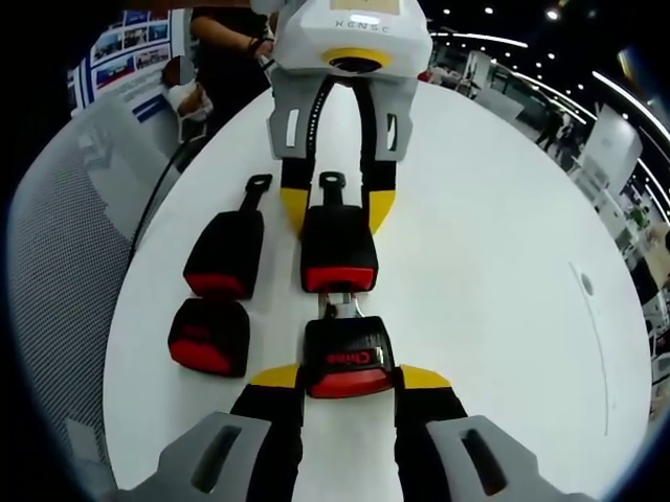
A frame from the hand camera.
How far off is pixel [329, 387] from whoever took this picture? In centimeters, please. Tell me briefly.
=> The z-distance from the camera to pixel [329, 387] is 10.3 cm.
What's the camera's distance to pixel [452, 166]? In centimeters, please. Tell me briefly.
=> The depth of pixel [452, 166] is 31.1 cm.
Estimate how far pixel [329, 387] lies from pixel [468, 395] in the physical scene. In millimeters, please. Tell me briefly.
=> The direct distance between pixel [468, 395] and pixel [329, 387] works out to 109 mm.
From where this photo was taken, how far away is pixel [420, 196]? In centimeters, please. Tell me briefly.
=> Measured from the camera, pixel [420, 196] is 25.0 cm away.
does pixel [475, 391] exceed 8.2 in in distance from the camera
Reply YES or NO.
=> NO
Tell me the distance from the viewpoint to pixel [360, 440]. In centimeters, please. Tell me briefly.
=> The camera sees pixel [360, 440] at a depth of 10.7 cm.
